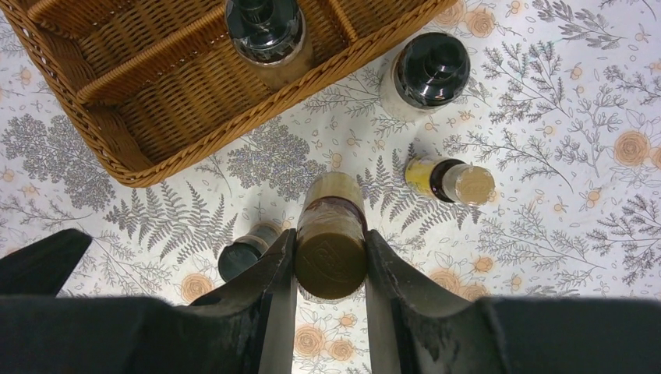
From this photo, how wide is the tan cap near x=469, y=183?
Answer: 34 mm
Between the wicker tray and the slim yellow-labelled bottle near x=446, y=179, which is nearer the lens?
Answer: The slim yellow-labelled bottle
